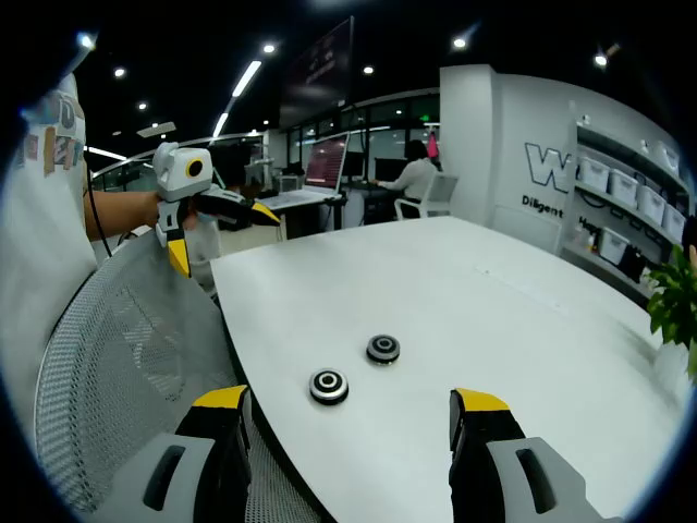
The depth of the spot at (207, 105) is 240.3 centimetres.
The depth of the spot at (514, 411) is 18.7 centimetres.
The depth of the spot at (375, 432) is 18.7 centimetres.
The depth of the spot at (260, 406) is 20.1 centimetres.
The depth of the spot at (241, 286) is 41.0 centimetres.
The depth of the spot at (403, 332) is 31.9 centimetres.
